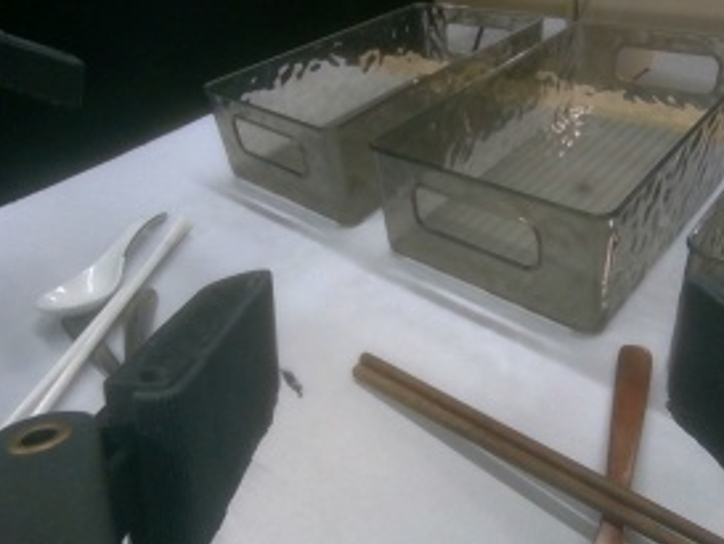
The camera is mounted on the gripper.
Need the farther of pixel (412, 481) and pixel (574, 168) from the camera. pixel (574, 168)
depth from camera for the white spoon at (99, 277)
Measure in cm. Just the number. 41.7
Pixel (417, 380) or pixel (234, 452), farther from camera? pixel (417, 380)
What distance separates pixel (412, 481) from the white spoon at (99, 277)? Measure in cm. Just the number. 27.6
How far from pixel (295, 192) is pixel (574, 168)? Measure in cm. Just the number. 20.9
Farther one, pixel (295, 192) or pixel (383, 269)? pixel (295, 192)
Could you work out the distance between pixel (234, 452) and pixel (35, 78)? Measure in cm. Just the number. 30.0
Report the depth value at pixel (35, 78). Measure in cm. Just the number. 31.0
